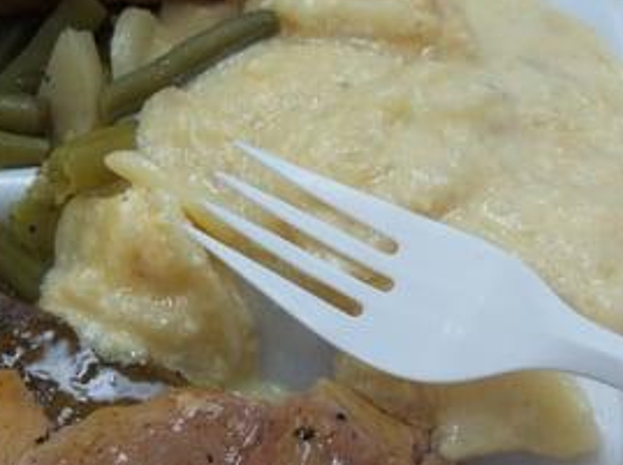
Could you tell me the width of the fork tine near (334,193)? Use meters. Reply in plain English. A grasp on the fork tine near (334,193) requires a jaw opening of about 0.004 meters.
